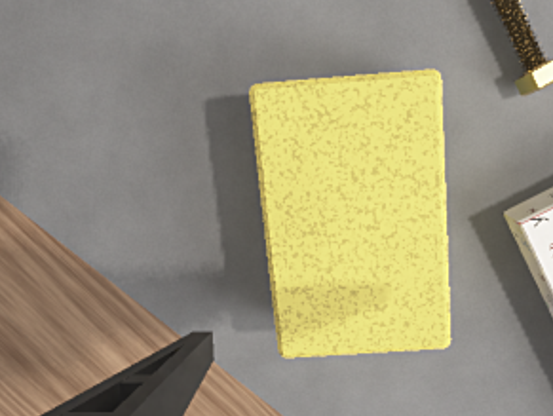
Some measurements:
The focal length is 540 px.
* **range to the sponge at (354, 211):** 6.8 inches
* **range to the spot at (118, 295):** 9.1 inches
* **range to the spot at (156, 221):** 8.8 inches
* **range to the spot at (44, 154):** 8.9 inches
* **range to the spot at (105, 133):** 8.7 inches
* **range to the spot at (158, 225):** 8.8 inches
